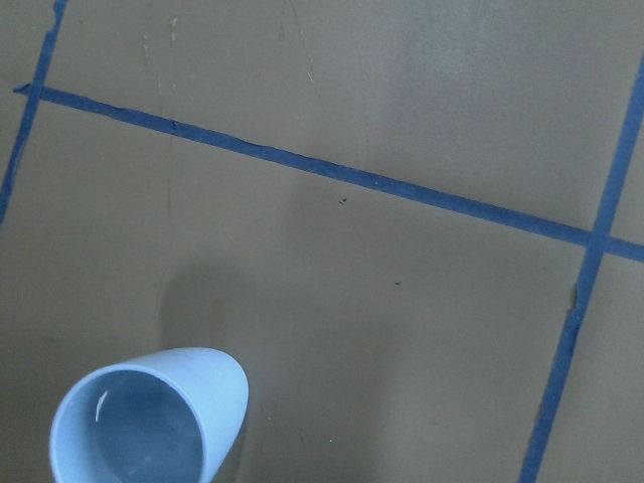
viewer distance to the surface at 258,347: 31.0 cm
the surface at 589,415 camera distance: 28.2 cm
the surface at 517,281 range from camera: 28.9 cm
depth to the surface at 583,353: 28.3 cm
